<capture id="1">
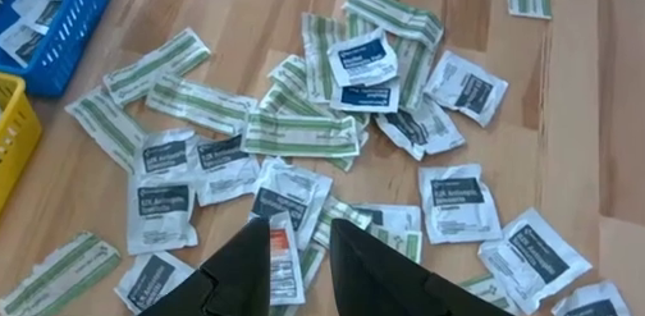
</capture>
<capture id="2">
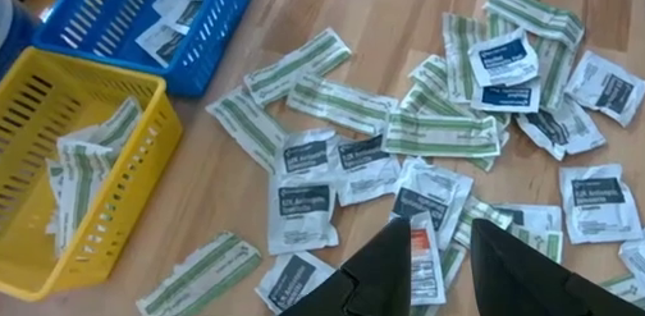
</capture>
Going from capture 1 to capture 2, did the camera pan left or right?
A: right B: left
B
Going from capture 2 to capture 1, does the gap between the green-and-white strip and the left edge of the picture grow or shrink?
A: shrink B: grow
A
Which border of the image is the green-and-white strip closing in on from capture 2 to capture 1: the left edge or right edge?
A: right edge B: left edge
B
